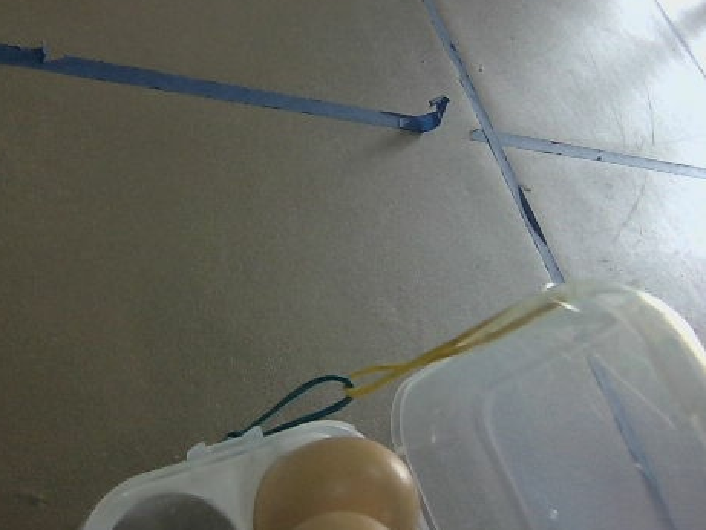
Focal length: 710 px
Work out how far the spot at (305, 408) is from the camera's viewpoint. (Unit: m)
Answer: 0.263
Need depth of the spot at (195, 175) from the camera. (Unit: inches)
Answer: 11.3
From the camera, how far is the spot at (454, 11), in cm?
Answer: 50.0
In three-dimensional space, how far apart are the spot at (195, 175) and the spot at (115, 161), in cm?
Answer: 3.3
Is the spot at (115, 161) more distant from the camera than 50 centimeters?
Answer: no
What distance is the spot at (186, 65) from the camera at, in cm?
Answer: 31.6
